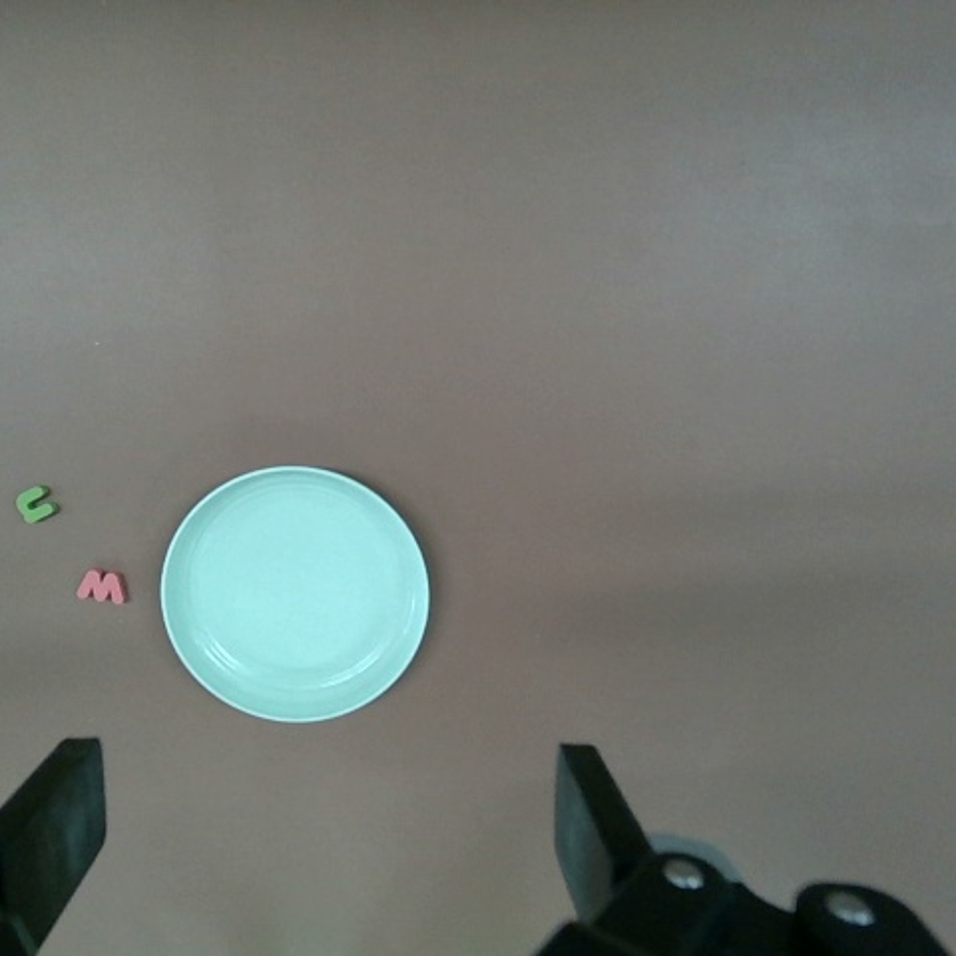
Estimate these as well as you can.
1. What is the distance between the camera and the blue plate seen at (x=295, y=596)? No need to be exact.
23 inches
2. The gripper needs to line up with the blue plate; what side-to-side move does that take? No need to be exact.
left: 2 inches
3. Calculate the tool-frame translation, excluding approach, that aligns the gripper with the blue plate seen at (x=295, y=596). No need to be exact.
left: 2 inches; down: 3 inches
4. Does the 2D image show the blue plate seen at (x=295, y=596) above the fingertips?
yes
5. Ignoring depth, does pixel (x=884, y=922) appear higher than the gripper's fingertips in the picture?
no
